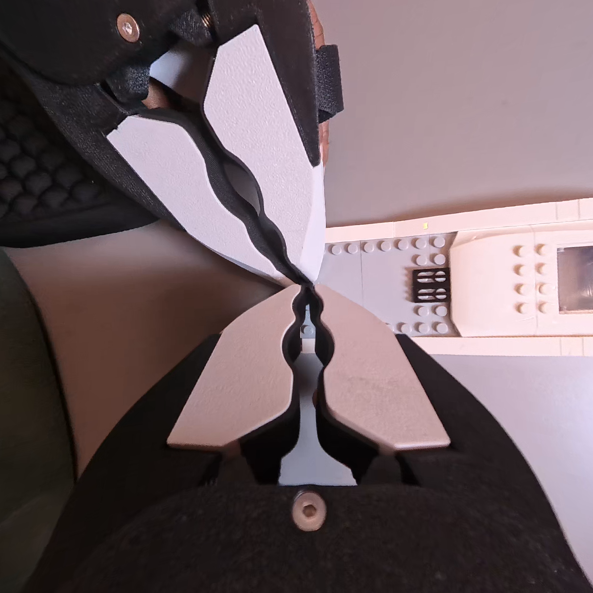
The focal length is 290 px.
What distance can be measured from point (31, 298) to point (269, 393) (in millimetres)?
217

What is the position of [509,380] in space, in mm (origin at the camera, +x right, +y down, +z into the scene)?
(101, 40, 132)

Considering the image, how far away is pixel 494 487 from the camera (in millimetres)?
53

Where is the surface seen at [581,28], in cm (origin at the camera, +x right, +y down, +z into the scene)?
(12.7, -11.8, 12.8)

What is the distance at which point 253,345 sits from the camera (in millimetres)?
91

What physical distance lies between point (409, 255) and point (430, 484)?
10.6 centimetres

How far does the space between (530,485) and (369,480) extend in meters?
0.031

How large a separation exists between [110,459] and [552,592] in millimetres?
79

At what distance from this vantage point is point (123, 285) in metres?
0.188

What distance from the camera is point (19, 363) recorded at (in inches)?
7.14

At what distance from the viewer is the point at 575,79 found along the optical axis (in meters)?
0.128

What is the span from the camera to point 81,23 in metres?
0.086

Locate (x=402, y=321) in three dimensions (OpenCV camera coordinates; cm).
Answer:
(5.2, 1.3, 14.0)

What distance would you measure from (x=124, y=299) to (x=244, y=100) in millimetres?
144

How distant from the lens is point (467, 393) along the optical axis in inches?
2.85

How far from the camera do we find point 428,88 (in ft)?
0.473

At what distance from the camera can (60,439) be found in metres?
0.185

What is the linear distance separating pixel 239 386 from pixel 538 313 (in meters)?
0.127
